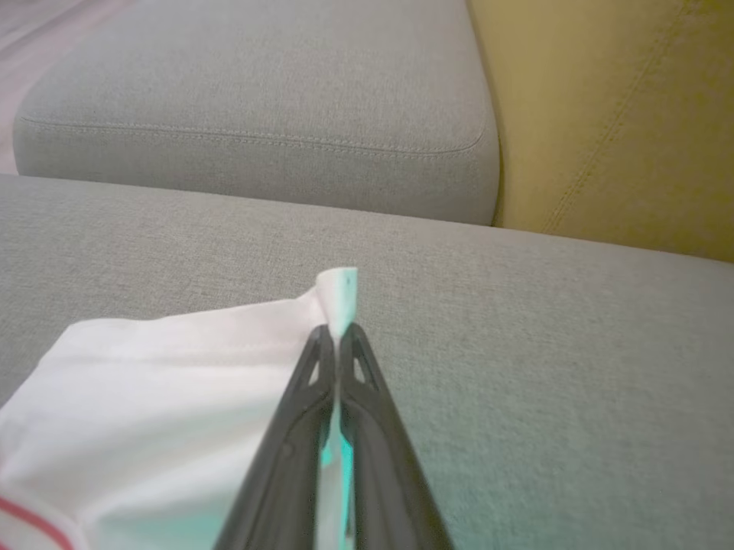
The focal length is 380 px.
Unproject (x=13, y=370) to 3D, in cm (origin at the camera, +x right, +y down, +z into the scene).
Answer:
(-15.3, 4.1, 14.4)

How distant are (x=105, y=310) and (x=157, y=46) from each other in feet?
1.31

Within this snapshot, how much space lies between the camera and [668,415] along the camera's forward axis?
0.17 metres

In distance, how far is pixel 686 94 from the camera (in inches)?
10.53

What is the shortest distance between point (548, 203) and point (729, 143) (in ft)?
0.42

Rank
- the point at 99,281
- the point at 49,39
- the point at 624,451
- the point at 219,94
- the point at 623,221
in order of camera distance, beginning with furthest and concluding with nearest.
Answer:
the point at 49,39
the point at 219,94
the point at 623,221
the point at 99,281
the point at 624,451

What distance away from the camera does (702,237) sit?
33.2cm

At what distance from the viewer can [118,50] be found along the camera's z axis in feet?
1.40

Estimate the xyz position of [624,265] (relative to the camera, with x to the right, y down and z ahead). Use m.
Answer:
(0.157, -0.005, 0.243)

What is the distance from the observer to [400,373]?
0.535ft

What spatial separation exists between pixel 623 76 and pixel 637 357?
8.27 inches

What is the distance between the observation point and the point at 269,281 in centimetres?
19.5

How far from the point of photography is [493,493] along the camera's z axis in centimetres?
13.3

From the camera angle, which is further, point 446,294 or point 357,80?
point 357,80

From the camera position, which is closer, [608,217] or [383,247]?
[383,247]

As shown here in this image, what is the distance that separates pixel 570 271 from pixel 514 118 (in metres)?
0.27

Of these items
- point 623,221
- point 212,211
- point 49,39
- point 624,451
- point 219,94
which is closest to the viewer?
point 624,451

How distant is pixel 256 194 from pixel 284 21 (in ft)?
0.81

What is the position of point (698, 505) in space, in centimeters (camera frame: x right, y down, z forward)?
(12.5, 8.7, 14.0)

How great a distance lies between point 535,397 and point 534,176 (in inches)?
11.10

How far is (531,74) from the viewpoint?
0.41m

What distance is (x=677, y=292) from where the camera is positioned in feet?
0.75

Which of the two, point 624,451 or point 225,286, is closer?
point 624,451
